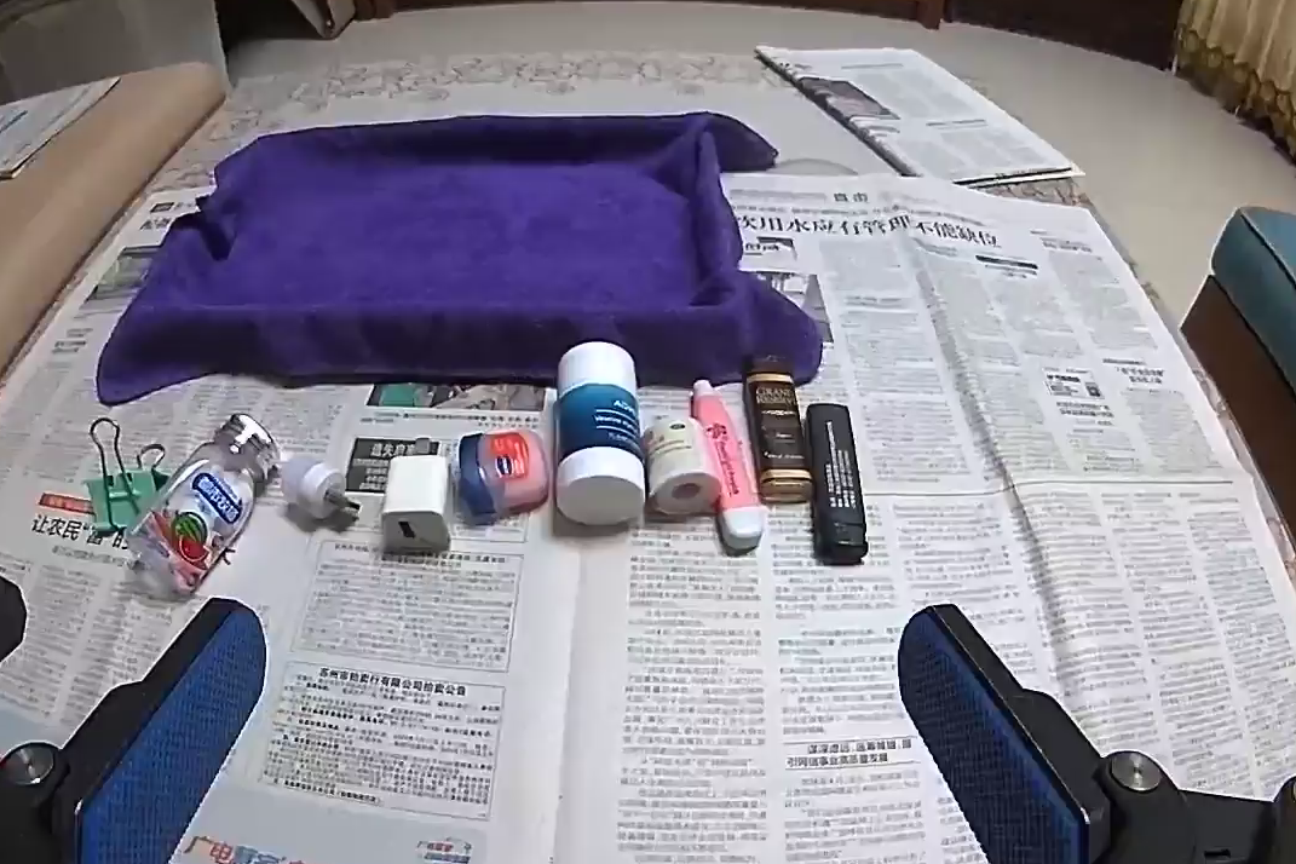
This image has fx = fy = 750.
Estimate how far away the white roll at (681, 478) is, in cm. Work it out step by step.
True size ~ 4.1 cm
Edges: (670, 419), (689, 515)
Apparent size = sqrt((689 - 670)**2 + (515 - 419)**2) = 98 px
Depth = focal length * true size / apparent size = 750 * 4.1 / 98 = 31.4 cm
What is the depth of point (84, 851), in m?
0.053
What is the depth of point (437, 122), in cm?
49.8
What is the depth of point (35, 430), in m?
0.355
